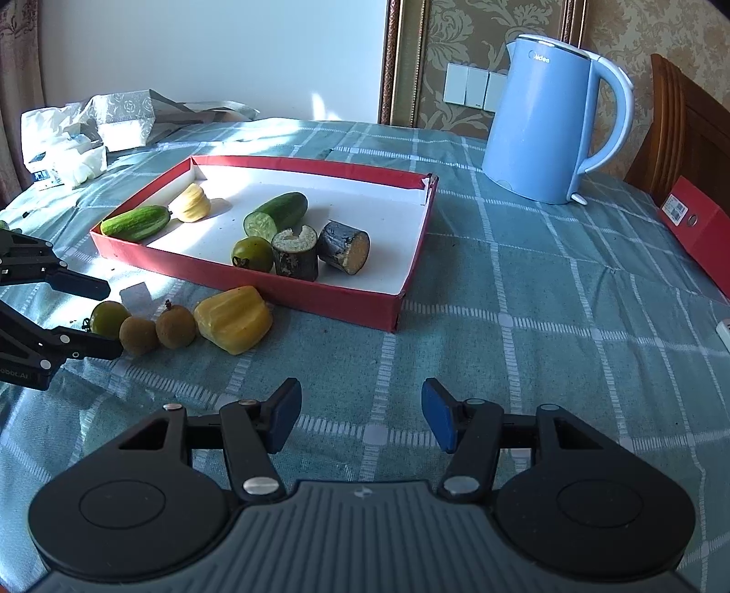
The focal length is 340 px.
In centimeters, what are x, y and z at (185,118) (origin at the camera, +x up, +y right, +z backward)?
(40.3, -38.4, -58.8)

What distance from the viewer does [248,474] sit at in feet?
0.189

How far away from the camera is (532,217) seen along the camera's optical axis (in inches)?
14.72

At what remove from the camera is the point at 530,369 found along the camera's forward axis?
8.54 inches

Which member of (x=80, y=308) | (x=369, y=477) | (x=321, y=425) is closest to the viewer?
(x=369, y=477)

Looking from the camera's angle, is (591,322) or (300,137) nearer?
(591,322)

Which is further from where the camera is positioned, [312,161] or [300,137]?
[300,137]

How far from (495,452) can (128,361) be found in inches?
9.20

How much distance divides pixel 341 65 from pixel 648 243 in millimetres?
703

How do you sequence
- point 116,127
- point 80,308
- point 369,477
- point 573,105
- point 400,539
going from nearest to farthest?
point 400,539, point 369,477, point 80,308, point 573,105, point 116,127

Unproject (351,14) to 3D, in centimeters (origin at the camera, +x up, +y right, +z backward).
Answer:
(61.9, -2.3, -53.5)

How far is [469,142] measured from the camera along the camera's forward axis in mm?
552

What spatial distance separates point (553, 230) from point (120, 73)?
1.153 metres

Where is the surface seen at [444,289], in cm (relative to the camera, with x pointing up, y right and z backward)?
(1.2, 6.6, -26.9)

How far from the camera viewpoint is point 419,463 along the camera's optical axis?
0.552 feet

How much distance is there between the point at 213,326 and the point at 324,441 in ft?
0.320

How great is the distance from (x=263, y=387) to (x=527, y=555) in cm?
18.4

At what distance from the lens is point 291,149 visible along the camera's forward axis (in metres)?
0.480

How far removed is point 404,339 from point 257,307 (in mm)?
102

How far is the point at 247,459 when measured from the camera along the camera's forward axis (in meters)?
0.063

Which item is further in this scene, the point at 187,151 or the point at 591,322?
the point at 187,151

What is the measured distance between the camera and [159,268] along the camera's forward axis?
0.257 meters

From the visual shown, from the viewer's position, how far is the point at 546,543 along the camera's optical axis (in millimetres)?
37
